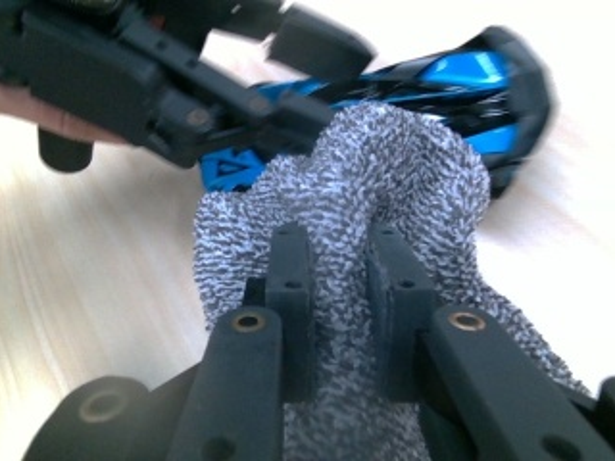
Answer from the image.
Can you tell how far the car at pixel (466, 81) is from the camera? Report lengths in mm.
168mm
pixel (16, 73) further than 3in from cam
yes
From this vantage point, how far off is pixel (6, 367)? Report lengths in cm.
20.2cm
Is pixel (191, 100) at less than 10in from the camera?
yes
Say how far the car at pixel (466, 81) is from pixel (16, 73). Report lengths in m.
0.156m
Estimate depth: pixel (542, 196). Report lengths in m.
0.167m
